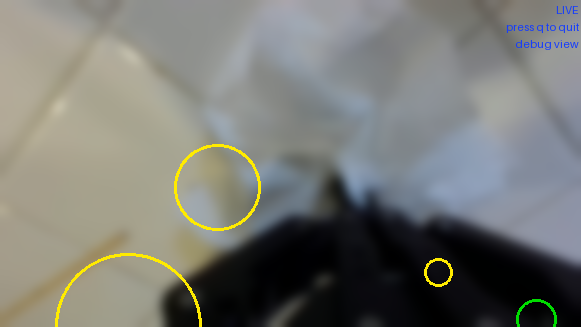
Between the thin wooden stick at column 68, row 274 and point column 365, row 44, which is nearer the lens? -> Point column 365, row 44
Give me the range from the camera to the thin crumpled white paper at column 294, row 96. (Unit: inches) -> Approximately 5.5 in
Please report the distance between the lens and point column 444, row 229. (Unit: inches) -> Approximately 4.6 in
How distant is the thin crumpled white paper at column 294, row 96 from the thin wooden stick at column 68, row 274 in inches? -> Approximately 6.6 in
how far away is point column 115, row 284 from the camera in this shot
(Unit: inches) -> Approximately 7.8 in
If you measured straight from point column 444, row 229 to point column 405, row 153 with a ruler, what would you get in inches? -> Approximately 1.5 in
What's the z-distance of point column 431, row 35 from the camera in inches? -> Approximately 5.3 in
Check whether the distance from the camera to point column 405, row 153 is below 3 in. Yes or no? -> No
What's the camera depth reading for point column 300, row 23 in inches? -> Approximately 5.1 in
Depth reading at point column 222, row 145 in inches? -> Approximately 5.8 in
